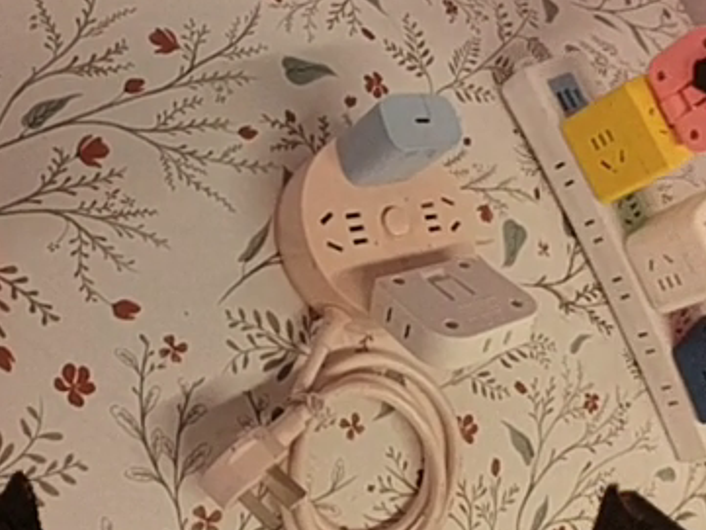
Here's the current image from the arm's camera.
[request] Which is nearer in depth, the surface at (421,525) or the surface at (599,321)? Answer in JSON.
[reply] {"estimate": "surface at (421,525)"}
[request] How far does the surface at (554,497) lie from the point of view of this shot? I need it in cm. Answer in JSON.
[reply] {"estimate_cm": 36.3}
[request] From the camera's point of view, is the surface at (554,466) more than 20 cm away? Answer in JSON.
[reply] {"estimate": true}
